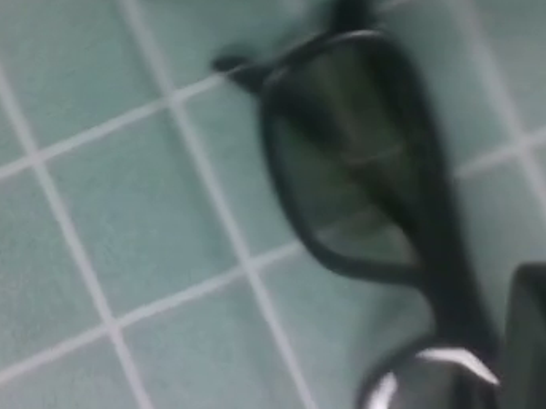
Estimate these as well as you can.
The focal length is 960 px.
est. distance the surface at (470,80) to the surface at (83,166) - 10.7 cm.
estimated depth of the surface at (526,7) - 26.5 cm.
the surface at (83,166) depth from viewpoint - 25.3 cm.
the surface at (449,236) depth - 26.4 cm.
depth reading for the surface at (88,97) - 25.2 cm.
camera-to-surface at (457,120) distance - 26.5 cm.
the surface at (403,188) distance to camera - 26.2 cm.
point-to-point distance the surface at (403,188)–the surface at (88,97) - 8.8 cm.
